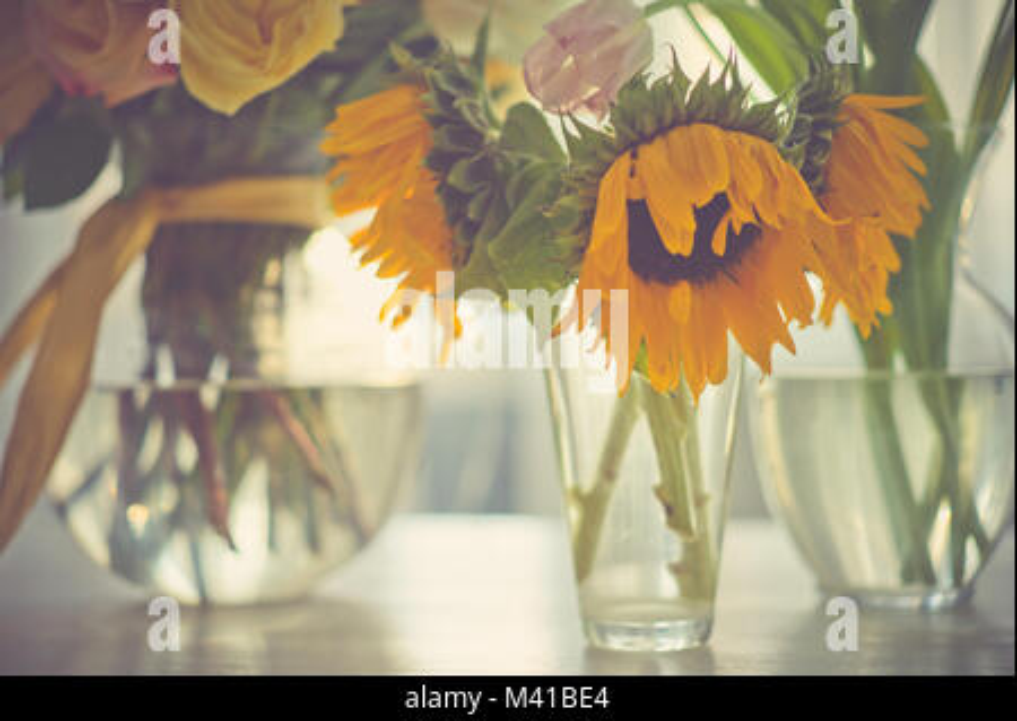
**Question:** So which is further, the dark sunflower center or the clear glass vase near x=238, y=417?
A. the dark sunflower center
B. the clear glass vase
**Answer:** B. the clear glass vase

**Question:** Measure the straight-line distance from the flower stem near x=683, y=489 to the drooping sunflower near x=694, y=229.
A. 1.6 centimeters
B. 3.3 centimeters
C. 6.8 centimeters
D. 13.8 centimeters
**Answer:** D. 13.8 centimeters

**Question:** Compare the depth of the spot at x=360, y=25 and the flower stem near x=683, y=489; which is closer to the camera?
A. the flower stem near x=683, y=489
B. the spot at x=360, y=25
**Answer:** A. the flower stem near x=683, y=489

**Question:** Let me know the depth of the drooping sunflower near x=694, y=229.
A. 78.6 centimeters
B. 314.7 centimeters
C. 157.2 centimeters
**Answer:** A. 78.6 centimeters

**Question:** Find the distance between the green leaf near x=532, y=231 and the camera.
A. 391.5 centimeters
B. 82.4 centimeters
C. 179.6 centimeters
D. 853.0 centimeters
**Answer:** B. 82.4 centimeters

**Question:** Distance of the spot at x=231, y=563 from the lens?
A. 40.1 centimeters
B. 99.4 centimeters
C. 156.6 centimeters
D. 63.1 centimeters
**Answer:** B. 99.4 centimeters

